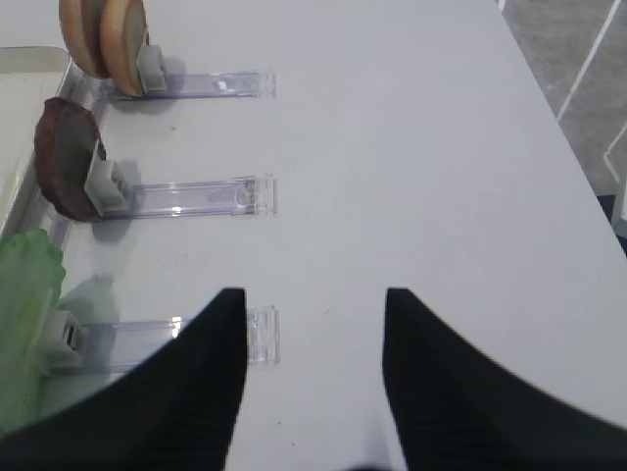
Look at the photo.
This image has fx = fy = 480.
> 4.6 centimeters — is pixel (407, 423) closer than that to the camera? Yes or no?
no
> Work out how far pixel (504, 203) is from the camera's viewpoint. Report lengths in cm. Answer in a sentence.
The range from the camera to pixel (504, 203) is 40.0 centimeters.
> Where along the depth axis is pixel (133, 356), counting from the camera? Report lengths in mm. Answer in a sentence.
The estimated depth of pixel (133, 356) from the camera is 324 millimeters.
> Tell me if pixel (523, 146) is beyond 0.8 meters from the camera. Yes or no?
no
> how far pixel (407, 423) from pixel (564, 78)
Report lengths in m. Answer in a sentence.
Between pixel (407, 423) and pixel (564, 78), the distance is 1.472 meters.
